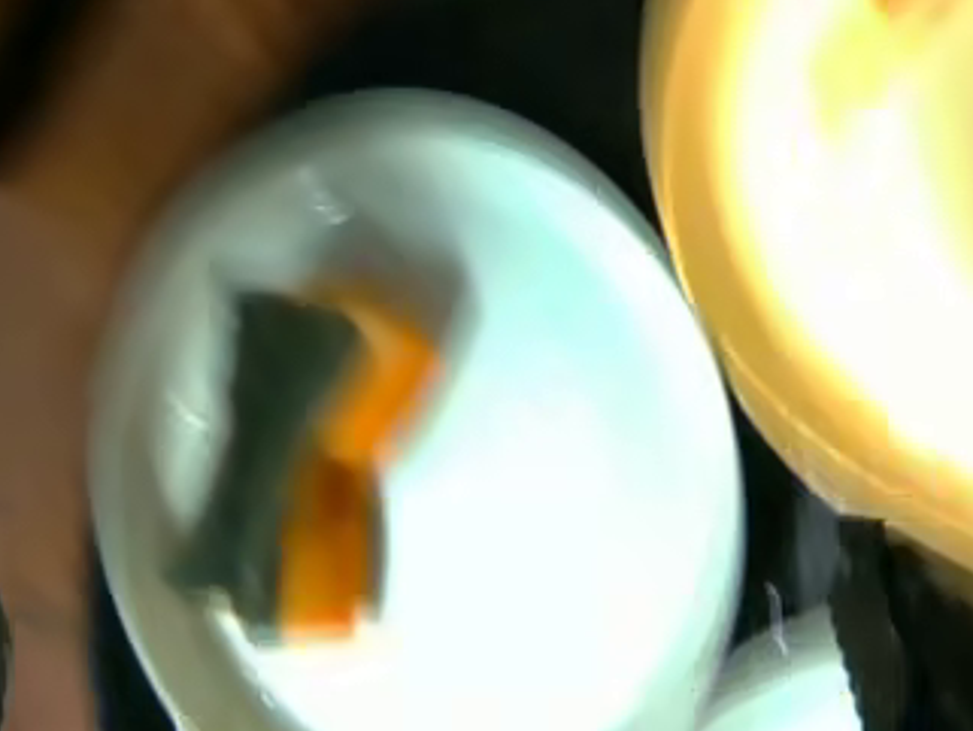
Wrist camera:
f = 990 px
How far to the side of the end effector does the plate at pixel x=507, y=702 lie? A rough figure will do. Reply in plain English.
The arm's lateral step to align the jaws with the plate at pixel x=507, y=702 is 3 centimetres right.
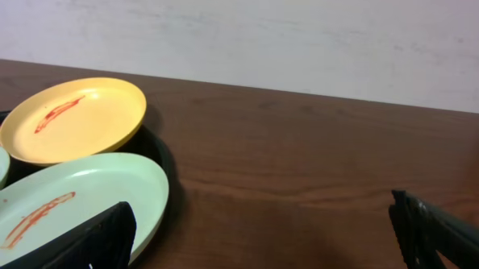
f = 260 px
How far to the side of the end effector does the plate at pixel x=61, y=196 lie? A rough figure will do. Reply in plain English.
The arm's lateral step to align the jaws with the plate at pixel x=61, y=196 is 21 centimetres left.
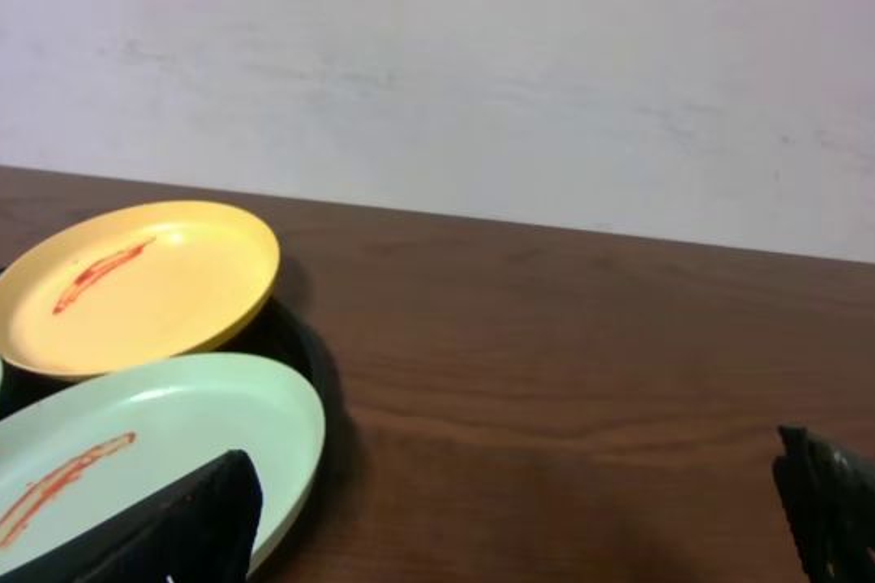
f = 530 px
How far to the side of the end effector does the plate at pixel x=96, y=447 lie? A rough figure will do. Reply in plain English.
The arm's lateral step to align the jaws with the plate at pixel x=96, y=447 is 22 centimetres left.
